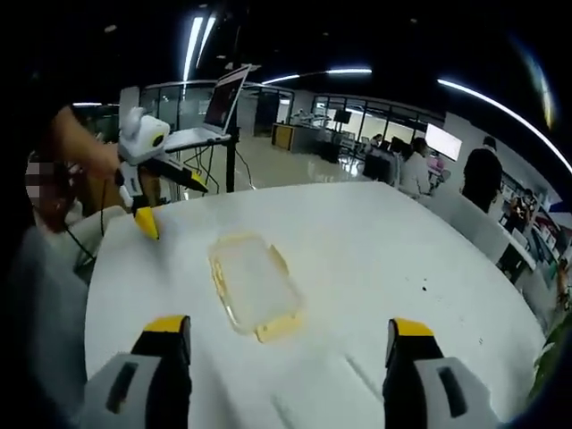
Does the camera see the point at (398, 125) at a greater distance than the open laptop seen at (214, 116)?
yes
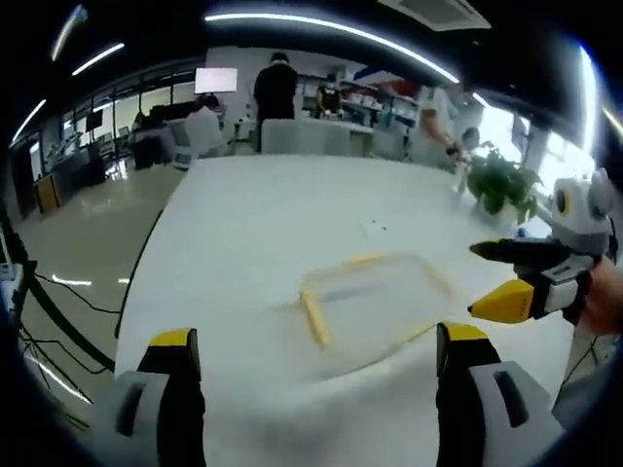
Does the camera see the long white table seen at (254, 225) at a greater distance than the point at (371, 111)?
no
